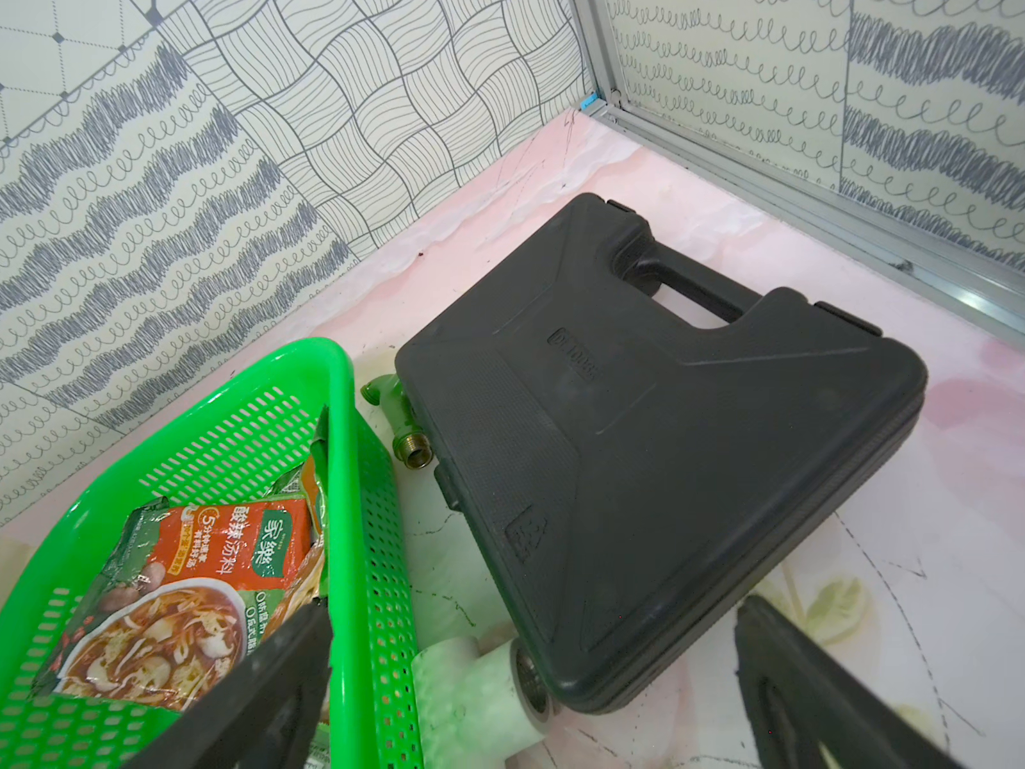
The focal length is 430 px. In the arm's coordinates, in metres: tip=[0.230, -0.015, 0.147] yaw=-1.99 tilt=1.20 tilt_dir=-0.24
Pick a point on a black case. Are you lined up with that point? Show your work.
Black case: at (649, 450)
Going straight down, the gripper lands at: (625, 675)
Error right in the image ≈ 0.024 m
Error up in the image ≈ 0.074 m
Image right, in the arm's axes = (cos(yaw), sin(yaw)) = (cos(-1.99), sin(-1.99)) = (-0.407, -0.913)
Image up, in the arm's axes = (-sin(yaw), cos(yaw)) = (0.913, -0.407)
Move = error right * image right + error up * image up = 0.024 * (-0.407, -0.913) + 0.074 * (0.913, -0.407) = (0.058, -0.052) m
Target = tip + move = (0.230, -0.015) + (0.058, -0.052) = (0.288, -0.067) m
Length of the move = sqrt(0.058^2 + (-0.052)^2) = 0.078 m
Lined up (within 0.02 m)? 0.078 >= 0.02, so no
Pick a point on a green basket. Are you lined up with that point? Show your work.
Green basket: at (218, 455)
Going straight down, the gripper lands at: (625, 675)
Error right in the image ≈ -0.288 m
Error up in the image ≈ 0.140 m
Image right, in the arm's axes = (cos(yaw), sin(yaw)) = (cos(-1.99), sin(-1.99)) = (-0.407, -0.913)
Image up, in the arm's axes = (-sin(yaw), cos(yaw)) = (0.913, -0.407)
Move = error right * image right + error up * image up = -0.288 * (-0.407, -0.913) + 0.140 * (0.913, -0.407) = (0.245, 0.206) m
Target = tip + move = (0.230, -0.015) + (0.245, 0.206) = (0.475, 0.191) m
Length of the move = sqrt(0.245^2 + 0.206^2) = 0.320 m
Lined up (within 0.02 m)? 0.320 >= 0.02, so no
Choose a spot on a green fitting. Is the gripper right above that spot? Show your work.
Green fitting: at (385, 388)
Going straight down, the gripper lands at: (625, 675)
Error right in the image ≈ -0.181 m
Error up in the image ≈ 0.197 m
Image right, in the arm's axes = (cos(yaw), sin(yaw)) = (cos(-1.99), sin(-1.99)) = (-0.407, -0.913)
Image up, in the arm's axes = (-sin(yaw), cos(yaw)) = (0.913, -0.407)
Move = error right * image right + error up * image up = -0.181 * (-0.407, -0.913) + 0.197 * (0.913, -0.407) = (0.254, 0.085) m
Target = tip + move = (0.230, -0.015) + (0.254, 0.085) = (0.484, 0.070) m
Length of the move = sqrt(0.254^2 + 0.085^2) = 0.268 m
Lined up (within 0.02 m)? 0.268 >= 0.02, so no
